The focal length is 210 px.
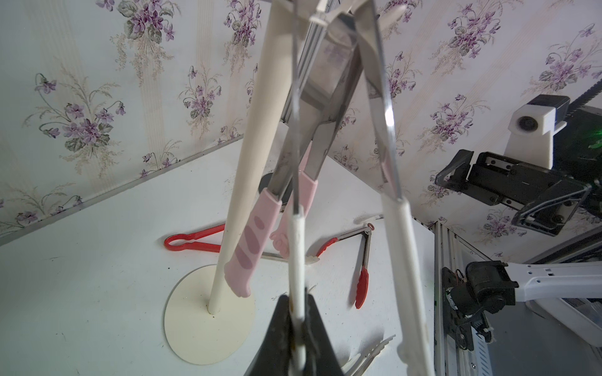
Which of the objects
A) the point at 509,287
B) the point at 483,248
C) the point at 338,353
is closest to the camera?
the point at 338,353

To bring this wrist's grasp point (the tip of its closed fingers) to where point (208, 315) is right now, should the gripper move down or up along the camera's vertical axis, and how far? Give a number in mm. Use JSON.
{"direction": "down", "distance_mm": 147}

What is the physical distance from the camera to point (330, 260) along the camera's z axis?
507 mm

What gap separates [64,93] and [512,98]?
0.985 meters

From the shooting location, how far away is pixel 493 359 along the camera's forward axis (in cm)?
49.9

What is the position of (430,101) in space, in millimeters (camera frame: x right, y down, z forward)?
(430, -254, 683)

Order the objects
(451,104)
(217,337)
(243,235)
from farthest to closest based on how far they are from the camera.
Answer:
(451,104) → (217,337) → (243,235)

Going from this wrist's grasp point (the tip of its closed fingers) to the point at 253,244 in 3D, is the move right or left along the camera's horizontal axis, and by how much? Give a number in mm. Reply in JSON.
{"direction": "left", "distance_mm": 28}

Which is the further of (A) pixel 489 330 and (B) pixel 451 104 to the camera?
(B) pixel 451 104

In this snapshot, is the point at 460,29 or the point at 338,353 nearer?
the point at 338,353

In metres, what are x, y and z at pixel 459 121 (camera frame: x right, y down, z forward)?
(0.514, -0.189, 0.668)

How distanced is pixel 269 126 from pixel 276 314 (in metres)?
0.083

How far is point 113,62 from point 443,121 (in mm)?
844

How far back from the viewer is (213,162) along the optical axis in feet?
1.887

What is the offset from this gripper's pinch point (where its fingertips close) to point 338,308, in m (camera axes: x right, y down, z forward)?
(0.085, 0.189, 0.341)

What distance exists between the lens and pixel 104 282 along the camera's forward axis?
32.1 centimetres

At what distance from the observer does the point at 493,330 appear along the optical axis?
0.556 meters

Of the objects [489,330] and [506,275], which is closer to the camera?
[506,275]

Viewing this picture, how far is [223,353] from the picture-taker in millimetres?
317

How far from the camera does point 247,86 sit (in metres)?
0.639

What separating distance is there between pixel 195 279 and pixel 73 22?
0.383 meters

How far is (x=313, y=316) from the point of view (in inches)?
3.01

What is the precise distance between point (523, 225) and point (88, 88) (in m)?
0.643

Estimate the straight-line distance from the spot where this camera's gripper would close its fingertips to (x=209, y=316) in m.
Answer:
0.320

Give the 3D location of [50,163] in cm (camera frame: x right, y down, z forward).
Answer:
(-38.4, -3.2, 32.6)

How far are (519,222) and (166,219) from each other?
574 millimetres

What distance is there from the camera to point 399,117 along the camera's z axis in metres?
0.744
